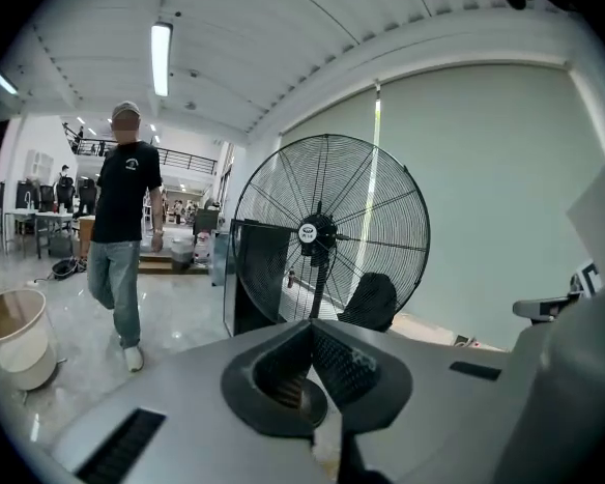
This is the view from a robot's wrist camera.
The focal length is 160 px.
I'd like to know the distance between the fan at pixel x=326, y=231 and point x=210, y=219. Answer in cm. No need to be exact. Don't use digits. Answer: three hundred thirty-seven centimetres
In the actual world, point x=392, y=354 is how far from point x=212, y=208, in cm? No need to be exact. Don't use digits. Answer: three hundred eighty-three centimetres
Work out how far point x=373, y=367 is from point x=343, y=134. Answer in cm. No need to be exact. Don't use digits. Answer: one hundred seventy-six centimetres
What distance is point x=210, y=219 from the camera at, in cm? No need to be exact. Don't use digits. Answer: three hundred fifteen centimetres
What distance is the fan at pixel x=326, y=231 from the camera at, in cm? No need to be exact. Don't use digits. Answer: fifty-four centimetres
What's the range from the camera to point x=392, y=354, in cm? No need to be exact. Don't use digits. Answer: six centimetres
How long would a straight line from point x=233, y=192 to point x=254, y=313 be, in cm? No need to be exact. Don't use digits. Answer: three hundred one centimetres
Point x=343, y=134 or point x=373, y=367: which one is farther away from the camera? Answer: point x=343, y=134
